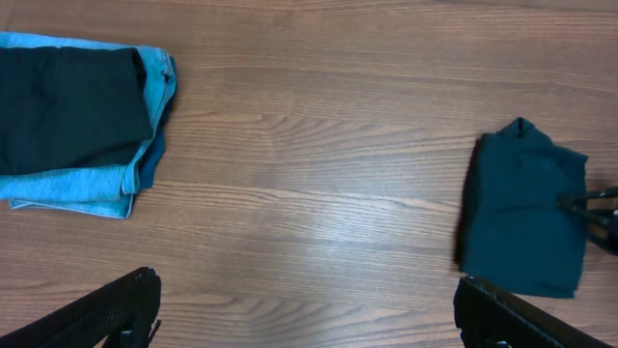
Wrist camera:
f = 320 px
[INFO] TCP to the dark garment near 75,122 along tool axis (millimeters): 312
[INFO] lateral correction for the dark garment near 75,122: left
